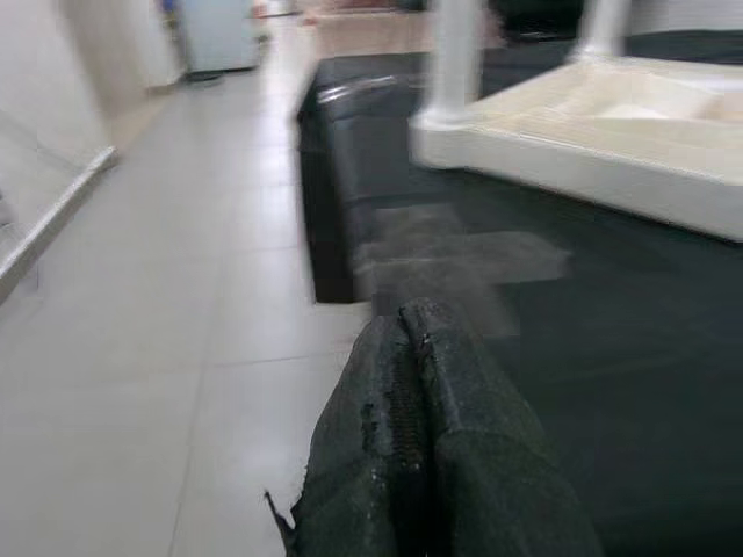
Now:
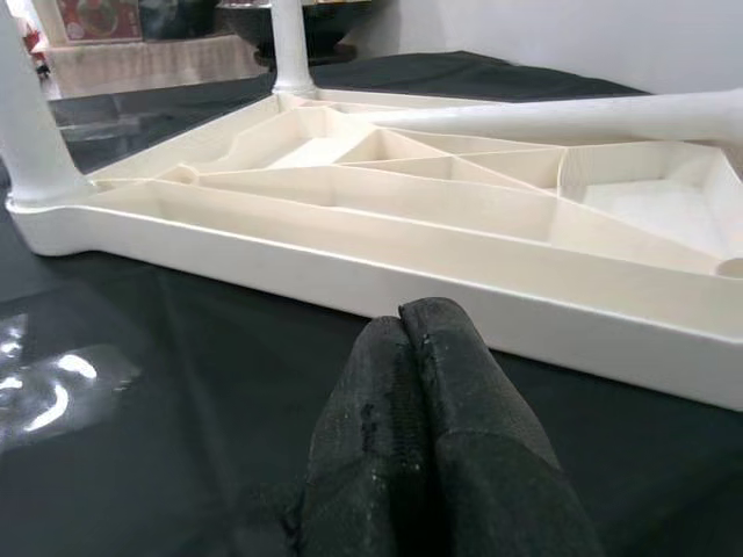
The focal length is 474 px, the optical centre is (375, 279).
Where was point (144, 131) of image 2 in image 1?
hidden
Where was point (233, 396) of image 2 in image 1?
[670, 288]
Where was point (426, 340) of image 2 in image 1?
on the gripper
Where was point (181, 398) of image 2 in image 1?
[622, 281]
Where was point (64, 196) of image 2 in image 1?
[459, 117]
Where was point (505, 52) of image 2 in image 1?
out of view
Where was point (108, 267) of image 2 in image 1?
[493, 179]
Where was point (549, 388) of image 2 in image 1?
out of view
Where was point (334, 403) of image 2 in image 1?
on the gripper
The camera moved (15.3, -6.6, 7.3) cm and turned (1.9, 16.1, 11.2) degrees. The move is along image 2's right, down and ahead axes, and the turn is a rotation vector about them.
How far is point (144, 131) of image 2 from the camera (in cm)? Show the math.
In image 1: hidden, so can't triangulate
Estimated depth ≈ 58.8 cm
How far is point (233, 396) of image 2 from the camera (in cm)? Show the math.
In image 1: (670, 288)
Lens distortion: small
Corrected for the turn = (670, 288) rotated by (-1.9, -16.1, -11.2) degrees = (508, 263)
Parallax in x = 508 − 233 = 275 px
Pixels from centre = 508 − 375 = 133 px
Depth = (focal length × move right − pixels from centre × move ahead) / parallax = (474 × 15.3 − 133 × 7.3) / 275 = (7252.2 − 970.9) / 275 = 6281.3 / 275 = 22.8 cm
